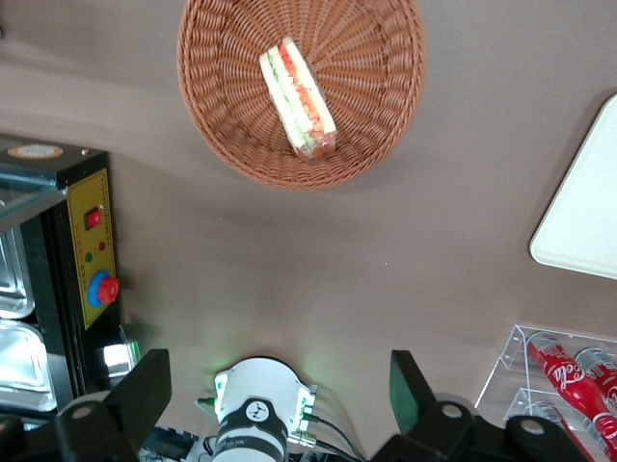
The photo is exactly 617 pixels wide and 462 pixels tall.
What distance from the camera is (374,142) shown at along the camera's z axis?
49.1cm

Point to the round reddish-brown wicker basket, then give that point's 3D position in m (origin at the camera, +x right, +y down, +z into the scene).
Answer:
[222, 145], at (-0.116, -0.118, 0.487)

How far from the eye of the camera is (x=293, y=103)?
42.0 centimetres

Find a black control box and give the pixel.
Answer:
(86, 249)

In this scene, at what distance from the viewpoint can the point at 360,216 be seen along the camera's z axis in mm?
581

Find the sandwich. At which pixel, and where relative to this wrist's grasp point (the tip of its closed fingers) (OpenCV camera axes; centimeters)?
[298, 96], offset (-0.2, -21.0, 25.8)

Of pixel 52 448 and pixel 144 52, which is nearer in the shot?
pixel 52 448

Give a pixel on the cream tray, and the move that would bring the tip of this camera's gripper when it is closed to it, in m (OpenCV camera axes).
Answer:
[589, 212], offset (0.428, -0.088, 0.391)

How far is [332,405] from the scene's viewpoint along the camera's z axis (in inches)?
30.22

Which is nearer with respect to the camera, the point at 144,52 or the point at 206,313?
the point at 144,52

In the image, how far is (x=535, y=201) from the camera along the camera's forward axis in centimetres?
55.5

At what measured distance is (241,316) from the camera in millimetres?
678

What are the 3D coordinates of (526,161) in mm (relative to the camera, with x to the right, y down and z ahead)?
(307, -107, 530)

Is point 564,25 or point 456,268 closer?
point 564,25

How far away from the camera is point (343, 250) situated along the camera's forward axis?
60.9cm

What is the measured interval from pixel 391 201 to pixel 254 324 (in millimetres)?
333

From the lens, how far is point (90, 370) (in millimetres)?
606

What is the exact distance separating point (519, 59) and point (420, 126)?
14.2 cm

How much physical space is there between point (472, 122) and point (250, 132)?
0.31m

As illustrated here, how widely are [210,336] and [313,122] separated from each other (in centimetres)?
47.2

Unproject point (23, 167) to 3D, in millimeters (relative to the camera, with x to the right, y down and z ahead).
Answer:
(-343, -82, 444)
